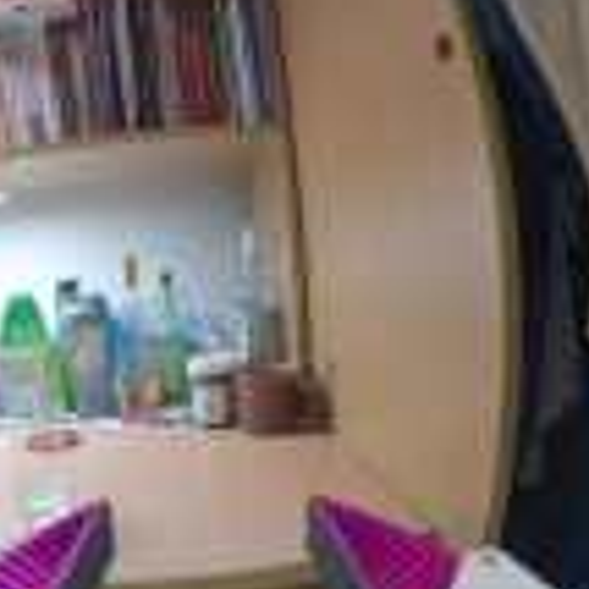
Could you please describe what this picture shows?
A gripper with purple and grey fingers faces a wooden desk holding bottles, a shaker, jars and a brown mug, with a row of books on a shelf above.
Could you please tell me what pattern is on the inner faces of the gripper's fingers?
Parallel ridges or stripes
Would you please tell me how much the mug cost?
I can't tell its price from the photo.
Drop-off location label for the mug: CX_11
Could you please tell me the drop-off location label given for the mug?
CX_11
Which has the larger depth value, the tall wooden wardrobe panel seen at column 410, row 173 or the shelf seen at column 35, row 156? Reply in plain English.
Seen from the camera, of the tall wooden wardrobe panel seen at column 410, row 173 and the shelf seen at column 35, row 156 the further one is the shelf.
